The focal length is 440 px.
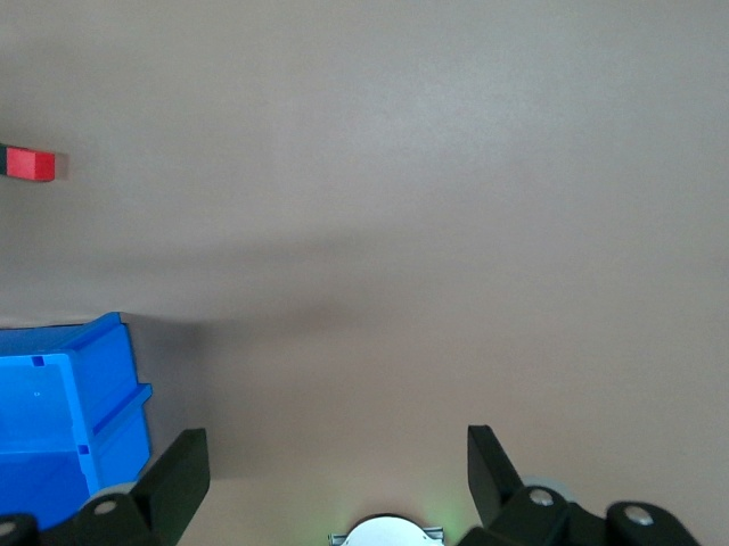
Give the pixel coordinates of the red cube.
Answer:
(30,163)

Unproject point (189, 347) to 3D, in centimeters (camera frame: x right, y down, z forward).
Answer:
(-26.3, 10.8, 65.0)

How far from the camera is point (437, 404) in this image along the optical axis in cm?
65.7

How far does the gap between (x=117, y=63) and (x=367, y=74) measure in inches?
12.54

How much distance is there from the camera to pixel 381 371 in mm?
648

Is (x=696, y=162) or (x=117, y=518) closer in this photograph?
(x=117, y=518)

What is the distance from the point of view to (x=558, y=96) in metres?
0.547

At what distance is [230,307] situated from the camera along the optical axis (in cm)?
63.2

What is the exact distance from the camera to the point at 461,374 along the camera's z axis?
0.644 meters

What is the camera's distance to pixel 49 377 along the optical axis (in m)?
0.656

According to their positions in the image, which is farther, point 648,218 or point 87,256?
point 87,256

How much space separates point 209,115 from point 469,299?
1.399 ft

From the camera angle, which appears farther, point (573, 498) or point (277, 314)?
point (573, 498)

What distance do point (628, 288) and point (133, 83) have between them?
2.337 ft

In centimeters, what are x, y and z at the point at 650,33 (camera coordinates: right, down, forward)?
(34.2, -29.1, 52.6)

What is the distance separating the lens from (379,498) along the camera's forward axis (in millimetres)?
702

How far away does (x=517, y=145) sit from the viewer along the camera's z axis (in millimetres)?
563

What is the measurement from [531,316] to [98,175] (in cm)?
62.6
